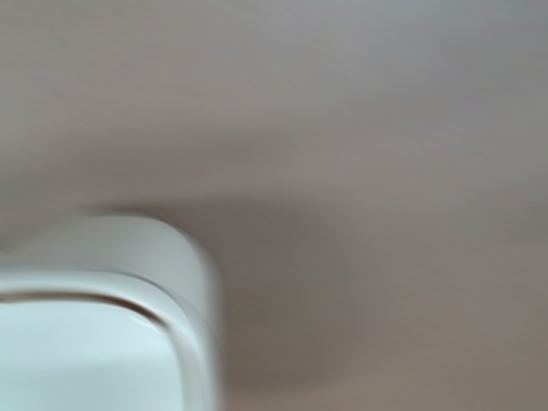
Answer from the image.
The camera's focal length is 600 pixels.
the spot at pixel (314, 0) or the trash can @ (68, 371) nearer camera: The trash can @ (68, 371)
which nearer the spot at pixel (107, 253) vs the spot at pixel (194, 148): The spot at pixel (107, 253)
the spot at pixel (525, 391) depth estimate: 41.2 centimetres
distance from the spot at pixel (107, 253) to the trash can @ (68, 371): 5.8 centimetres
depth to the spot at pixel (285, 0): 34.4 centimetres
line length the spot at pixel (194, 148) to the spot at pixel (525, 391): 28.4 centimetres
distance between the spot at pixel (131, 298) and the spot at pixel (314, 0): 20.2 centimetres
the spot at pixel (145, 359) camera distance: 24.2 centimetres
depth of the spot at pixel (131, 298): 24.1 centimetres
